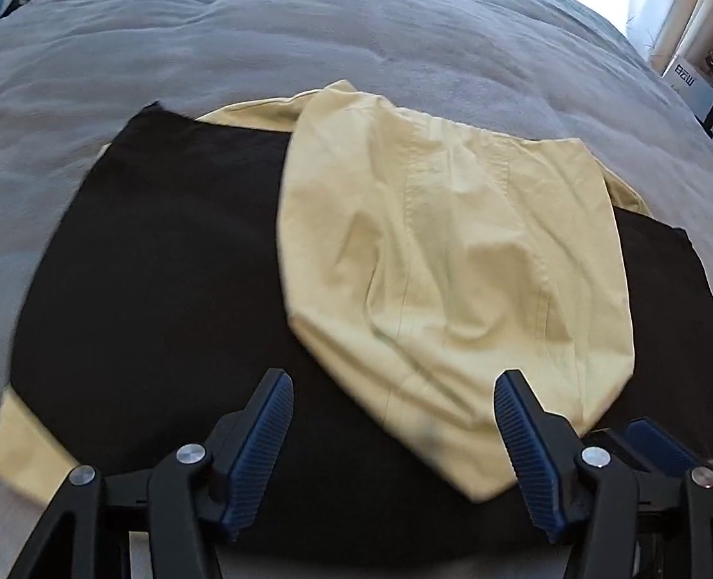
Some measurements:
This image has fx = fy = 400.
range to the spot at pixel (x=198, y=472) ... 7.1 centimetres
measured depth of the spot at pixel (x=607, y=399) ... 19.3 centimetres
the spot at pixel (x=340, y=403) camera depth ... 19.1 centimetres
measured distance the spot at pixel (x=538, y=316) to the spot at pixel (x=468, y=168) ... 11.6 centimetres
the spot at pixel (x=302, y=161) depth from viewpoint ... 24.5 centimetres
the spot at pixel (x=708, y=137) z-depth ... 53.3 centimetres
